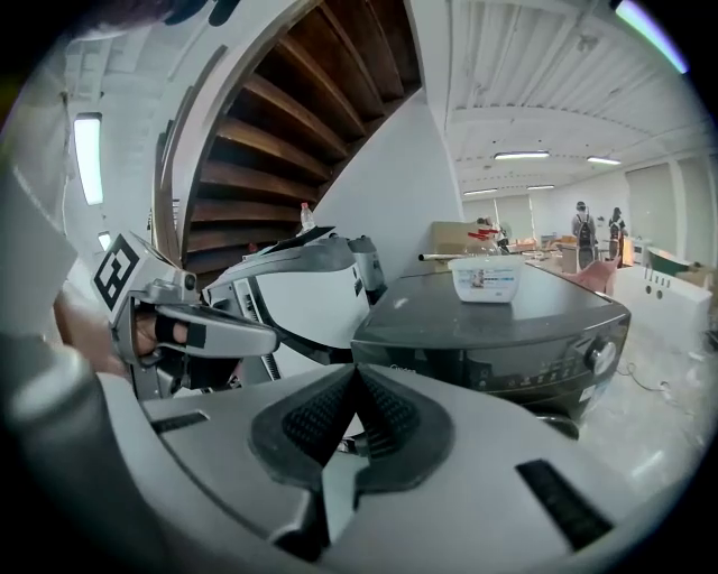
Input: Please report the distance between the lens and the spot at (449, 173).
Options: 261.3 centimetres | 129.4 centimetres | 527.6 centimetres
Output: 129.4 centimetres
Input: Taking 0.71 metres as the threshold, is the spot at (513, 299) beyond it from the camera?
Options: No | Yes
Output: No
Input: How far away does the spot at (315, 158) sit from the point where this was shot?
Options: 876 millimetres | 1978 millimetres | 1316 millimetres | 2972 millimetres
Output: 1316 millimetres
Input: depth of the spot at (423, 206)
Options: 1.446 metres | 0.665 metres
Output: 1.446 metres
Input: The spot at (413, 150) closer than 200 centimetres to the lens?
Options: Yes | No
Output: Yes
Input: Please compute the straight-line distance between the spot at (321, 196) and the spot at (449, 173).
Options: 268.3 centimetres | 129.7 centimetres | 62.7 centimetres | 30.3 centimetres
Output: 129.7 centimetres
